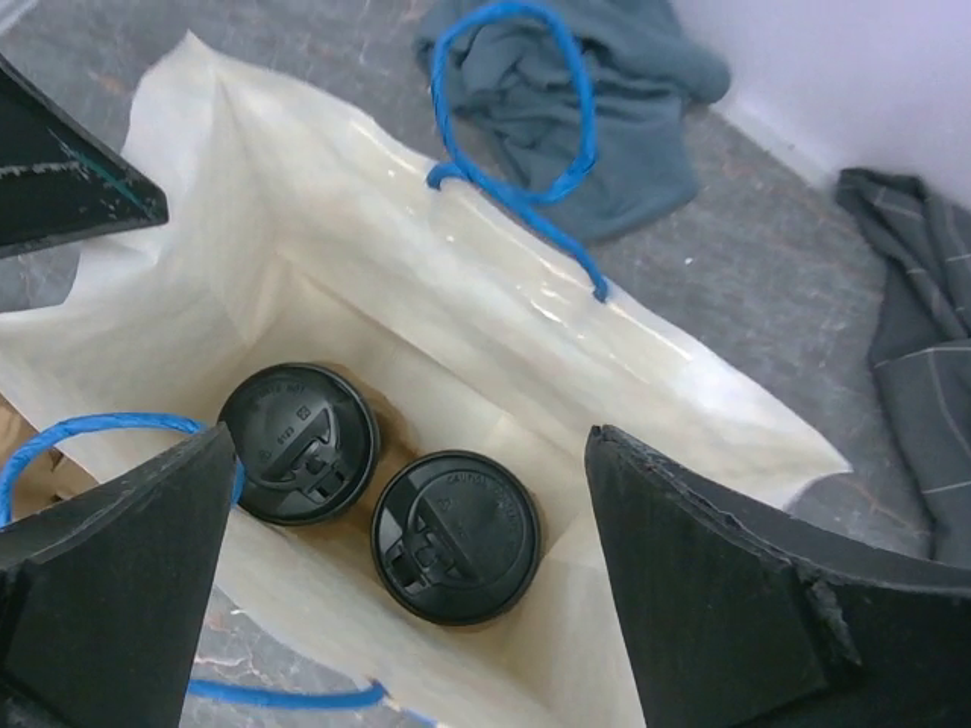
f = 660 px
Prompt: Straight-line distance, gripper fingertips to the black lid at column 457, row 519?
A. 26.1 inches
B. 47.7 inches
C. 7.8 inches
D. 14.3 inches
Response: C.

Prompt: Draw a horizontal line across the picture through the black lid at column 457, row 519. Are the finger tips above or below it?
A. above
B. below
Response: A.

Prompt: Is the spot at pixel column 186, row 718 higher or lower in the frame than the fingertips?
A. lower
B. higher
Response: A.

